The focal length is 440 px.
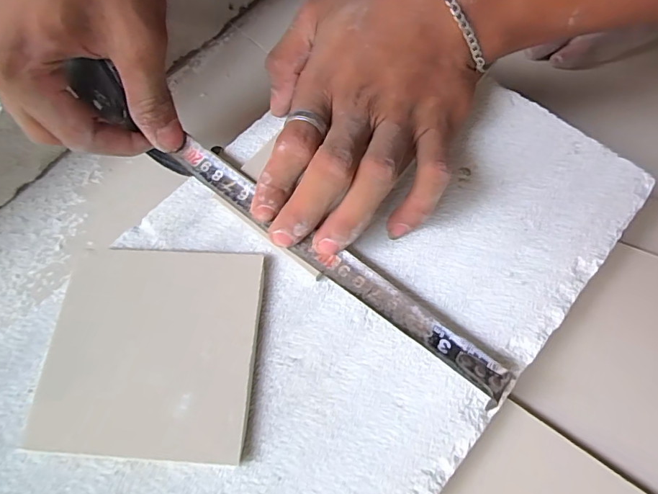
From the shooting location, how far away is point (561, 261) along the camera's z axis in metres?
0.243

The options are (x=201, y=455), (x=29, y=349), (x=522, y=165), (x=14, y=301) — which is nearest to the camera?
(x=201, y=455)

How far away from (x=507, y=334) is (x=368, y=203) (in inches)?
3.80

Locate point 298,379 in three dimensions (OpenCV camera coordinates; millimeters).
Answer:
(-15, 64, 222)

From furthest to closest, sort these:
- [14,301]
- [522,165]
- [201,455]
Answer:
[14,301] > [522,165] > [201,455]

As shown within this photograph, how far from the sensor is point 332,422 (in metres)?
0.215

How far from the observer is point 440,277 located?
23.9 centimetres

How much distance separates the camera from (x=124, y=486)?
0.205 metres

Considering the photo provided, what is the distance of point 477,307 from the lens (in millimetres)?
234

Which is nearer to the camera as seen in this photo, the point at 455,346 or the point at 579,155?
the point at 455,346

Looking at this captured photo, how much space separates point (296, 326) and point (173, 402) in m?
0.067

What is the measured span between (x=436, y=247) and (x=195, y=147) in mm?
149

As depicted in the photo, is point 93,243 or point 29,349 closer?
point 29,349

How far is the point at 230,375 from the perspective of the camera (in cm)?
21.4

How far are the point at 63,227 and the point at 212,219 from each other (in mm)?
152

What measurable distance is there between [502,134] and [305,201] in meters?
0.141

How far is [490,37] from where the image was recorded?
233 mm

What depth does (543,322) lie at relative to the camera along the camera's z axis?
0.760ft

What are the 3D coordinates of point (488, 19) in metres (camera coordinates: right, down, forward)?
(0.084, -0.120, 0.227)

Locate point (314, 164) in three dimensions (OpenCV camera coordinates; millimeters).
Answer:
(-7, -39, 206)

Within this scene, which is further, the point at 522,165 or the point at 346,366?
the point at 522,165

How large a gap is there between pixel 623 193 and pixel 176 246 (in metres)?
0.254

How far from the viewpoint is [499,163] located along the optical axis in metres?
0.265
